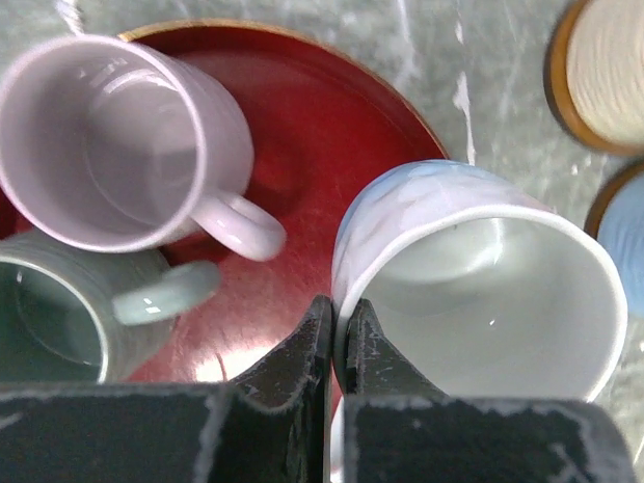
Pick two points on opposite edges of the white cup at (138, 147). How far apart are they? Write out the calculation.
Physical size ≈ 8.6 cm
Edges: (133, 250), (143, 46)
Size in pixels = sqrt((143 - 133)^2 + (250 - 46)^2) = 204 px
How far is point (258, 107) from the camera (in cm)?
27.1
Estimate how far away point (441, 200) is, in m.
0.128
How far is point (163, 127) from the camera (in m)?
0.265
